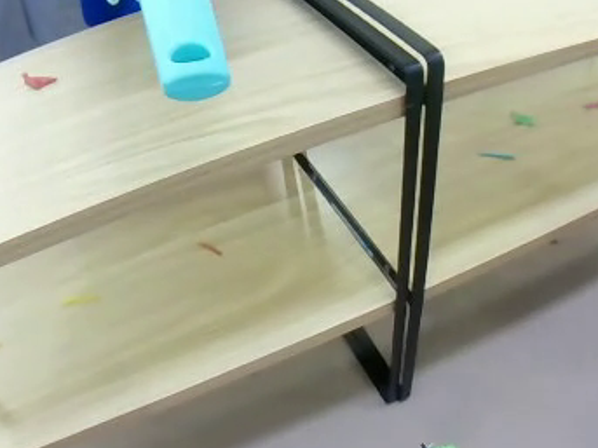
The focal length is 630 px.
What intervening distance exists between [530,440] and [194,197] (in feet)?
1.254

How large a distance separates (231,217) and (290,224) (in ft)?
0.171

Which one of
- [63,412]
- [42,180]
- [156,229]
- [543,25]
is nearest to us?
[42,180]

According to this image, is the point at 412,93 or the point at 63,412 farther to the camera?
the point at 63,412

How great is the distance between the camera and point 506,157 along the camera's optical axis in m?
0.565

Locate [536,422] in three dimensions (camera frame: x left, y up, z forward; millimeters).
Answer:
(-228, -181, 552)

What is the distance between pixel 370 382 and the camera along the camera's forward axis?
596 mm

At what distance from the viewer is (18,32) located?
2.268 metres

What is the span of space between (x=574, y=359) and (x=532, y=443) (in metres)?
0.107

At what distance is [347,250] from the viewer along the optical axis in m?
0.504

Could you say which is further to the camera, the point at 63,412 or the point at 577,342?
the point at 577,342

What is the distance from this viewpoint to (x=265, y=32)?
39.6 cm

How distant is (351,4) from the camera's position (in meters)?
0.387

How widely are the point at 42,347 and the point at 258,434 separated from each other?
22.0 cm

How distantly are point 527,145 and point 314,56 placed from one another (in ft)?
0.963

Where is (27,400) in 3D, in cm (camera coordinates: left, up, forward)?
(20.0, -12.8, 42.4)

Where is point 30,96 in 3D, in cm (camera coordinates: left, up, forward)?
(16.7, 8.4, 37.2)

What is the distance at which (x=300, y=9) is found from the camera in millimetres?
415

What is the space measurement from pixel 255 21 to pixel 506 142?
28.8cm

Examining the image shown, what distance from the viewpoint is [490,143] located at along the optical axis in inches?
22.84

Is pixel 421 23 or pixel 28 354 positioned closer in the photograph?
pixel 421 23

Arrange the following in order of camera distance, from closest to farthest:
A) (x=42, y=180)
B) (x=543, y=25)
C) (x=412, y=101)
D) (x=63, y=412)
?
1. (x=42, y=180)
2. (x=412, y=101)
3. (x=543, y=25)
4. (x=63, y=412)

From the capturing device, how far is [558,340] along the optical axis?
0.612 m
